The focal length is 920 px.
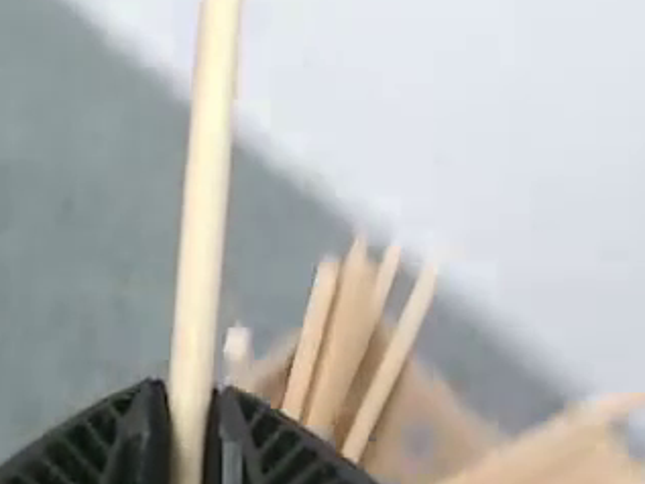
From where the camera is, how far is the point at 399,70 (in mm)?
492

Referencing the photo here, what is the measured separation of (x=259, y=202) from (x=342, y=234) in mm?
52

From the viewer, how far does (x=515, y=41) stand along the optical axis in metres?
0.457

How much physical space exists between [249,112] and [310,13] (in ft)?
0.259

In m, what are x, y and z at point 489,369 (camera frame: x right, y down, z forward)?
(0.090, 0.069, 0.519)

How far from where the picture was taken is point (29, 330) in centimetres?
39.0

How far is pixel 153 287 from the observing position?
43.4 centimetres

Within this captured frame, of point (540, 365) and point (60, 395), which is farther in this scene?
point (540, 365)

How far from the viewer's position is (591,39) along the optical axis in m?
0.442

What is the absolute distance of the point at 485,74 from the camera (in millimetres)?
472

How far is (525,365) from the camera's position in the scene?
533mm

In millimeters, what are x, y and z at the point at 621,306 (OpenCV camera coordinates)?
(156, 34, 509)

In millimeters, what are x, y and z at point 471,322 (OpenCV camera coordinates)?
(83, 45, 537)

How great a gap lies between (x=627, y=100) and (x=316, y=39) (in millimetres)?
161

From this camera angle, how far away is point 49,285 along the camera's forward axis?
0.409m

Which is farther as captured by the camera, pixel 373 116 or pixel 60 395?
pixel 373 116

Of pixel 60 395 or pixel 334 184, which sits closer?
pixel 60 395

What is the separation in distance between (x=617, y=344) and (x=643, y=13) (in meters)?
0.185

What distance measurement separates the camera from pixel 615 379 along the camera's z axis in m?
0.534

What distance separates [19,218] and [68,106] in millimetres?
88

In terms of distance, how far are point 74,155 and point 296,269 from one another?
132 millimetres
